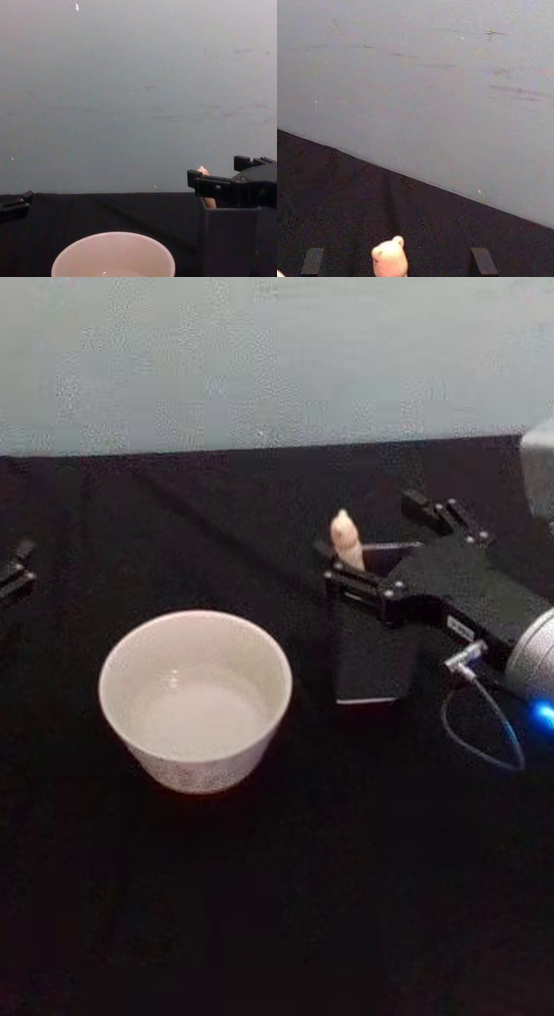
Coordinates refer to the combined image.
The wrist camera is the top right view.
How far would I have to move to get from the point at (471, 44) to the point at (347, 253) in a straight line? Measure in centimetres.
27.7 centimetres.
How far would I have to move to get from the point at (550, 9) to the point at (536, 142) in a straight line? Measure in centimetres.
14.7 centimetres.
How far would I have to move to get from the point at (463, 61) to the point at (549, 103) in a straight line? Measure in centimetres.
10.9 centimetres.
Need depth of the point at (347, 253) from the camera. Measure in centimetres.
38.7 centimetres.
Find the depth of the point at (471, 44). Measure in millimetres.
426 millimetres.
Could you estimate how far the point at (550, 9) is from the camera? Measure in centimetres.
37.5 centimetres.
